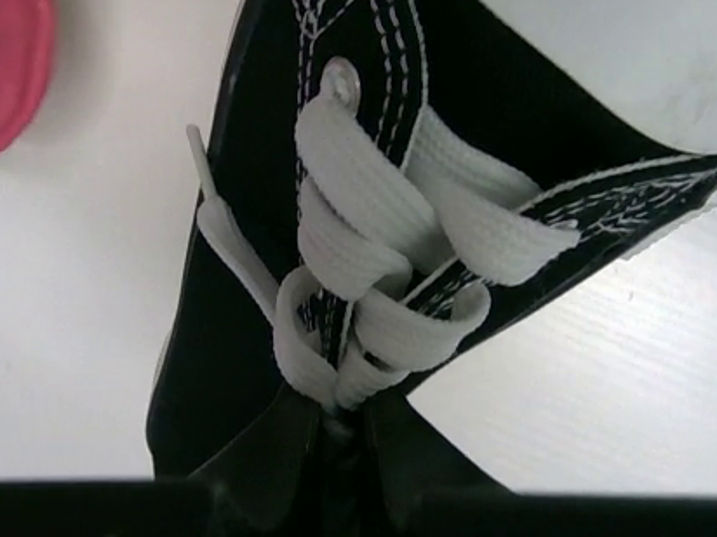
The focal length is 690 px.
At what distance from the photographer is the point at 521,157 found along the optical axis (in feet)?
0.31

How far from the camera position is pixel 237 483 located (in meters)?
0.08

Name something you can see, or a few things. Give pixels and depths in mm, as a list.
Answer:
- black sneaker [493,155]: 95 mm

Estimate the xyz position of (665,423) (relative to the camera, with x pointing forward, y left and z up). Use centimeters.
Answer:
(25.2, -11.4, -5.7)

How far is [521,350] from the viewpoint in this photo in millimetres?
258

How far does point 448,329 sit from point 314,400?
1.03 inches

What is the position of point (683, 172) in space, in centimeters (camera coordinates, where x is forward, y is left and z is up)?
(9.6, -4.6, 1.4)

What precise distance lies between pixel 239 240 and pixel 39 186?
20.4 centimetres

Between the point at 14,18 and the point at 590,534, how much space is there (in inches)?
9.14

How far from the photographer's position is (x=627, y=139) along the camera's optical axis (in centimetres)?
9.0

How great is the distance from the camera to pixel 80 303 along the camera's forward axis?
1.024 ft

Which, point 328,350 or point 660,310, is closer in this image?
point 328,350

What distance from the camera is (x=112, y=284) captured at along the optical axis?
30.3 cm

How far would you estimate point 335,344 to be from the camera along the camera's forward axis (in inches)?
4.42

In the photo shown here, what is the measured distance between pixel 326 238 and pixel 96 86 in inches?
8.22

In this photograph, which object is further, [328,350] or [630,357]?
[630,357]

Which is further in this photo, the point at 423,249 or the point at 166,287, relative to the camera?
the point at 166,287

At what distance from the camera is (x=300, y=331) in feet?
0.37
